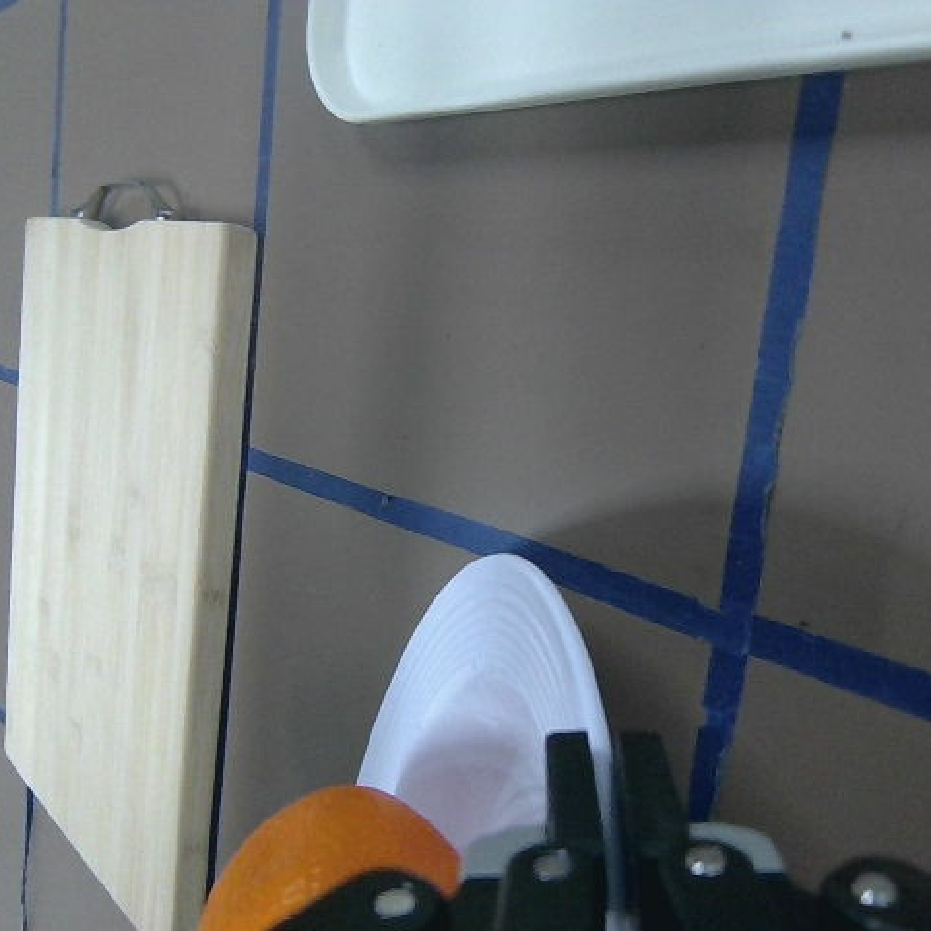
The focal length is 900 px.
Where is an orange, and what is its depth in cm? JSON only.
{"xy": [342, 833], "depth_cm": 21.1}
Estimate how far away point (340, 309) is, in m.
0.324
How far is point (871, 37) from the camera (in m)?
0.184
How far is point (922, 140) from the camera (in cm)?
18.1
